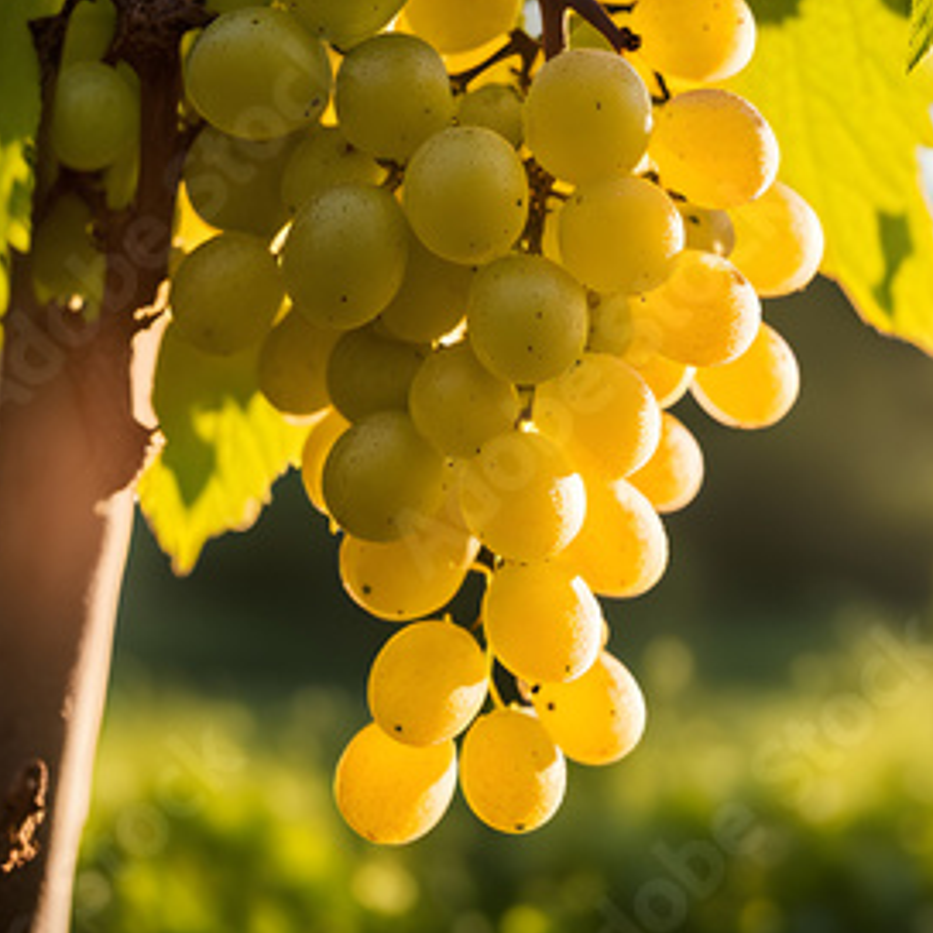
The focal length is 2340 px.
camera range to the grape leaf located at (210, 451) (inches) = 15.1
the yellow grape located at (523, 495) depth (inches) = 11.7
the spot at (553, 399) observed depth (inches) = 11.9
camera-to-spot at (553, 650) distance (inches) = 12.0
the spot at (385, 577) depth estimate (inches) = 12.1
